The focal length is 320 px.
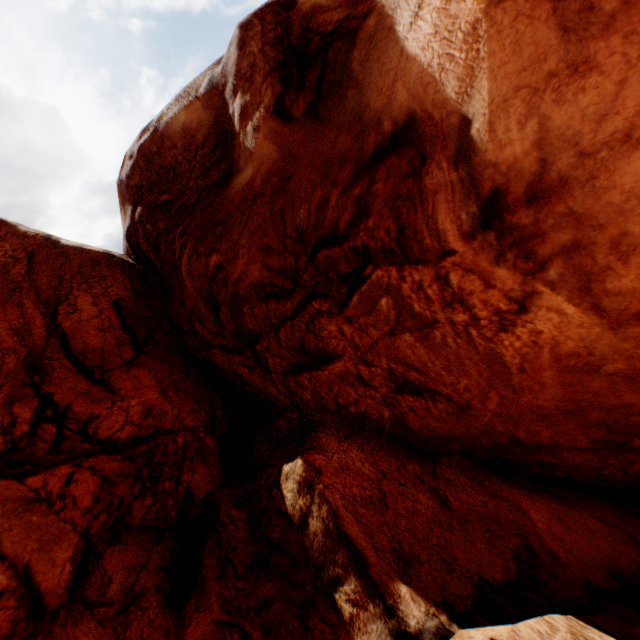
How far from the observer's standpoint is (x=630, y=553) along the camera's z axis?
18.8 ft

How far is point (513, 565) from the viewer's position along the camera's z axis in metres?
5.36

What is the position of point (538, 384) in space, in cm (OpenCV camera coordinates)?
(367, 108, 537)

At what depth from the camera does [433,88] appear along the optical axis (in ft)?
16.5

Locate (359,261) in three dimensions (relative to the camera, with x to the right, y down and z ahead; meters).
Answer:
(0.74, -1.10, 6.04)

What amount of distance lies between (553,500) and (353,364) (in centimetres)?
494

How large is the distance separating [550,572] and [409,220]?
6.16 m

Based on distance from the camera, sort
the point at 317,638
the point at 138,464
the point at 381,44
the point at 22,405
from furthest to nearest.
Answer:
the point at 138,464
the point at 22,405
the point at 381,44
the point at 317,638

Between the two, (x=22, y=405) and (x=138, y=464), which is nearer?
(x=22, y=405)

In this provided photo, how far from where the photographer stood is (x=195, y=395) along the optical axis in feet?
33.7

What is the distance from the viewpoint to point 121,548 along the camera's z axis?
6523 mm

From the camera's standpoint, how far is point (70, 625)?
209 inches

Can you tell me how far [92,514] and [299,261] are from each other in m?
6.83

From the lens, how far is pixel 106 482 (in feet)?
23.8

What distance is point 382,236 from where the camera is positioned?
575 cm

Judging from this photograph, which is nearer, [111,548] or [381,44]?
[381,44]

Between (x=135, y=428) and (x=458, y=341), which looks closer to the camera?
(x=458, y=341)

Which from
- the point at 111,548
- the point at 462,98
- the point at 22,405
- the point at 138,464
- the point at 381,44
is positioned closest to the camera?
the point at 462,98

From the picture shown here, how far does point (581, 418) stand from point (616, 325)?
2038mm

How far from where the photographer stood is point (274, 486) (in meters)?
6.80

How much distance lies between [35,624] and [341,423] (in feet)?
21.0

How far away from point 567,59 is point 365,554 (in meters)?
7.60

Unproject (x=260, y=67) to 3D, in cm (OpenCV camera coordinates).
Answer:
(-137, -583, 739)
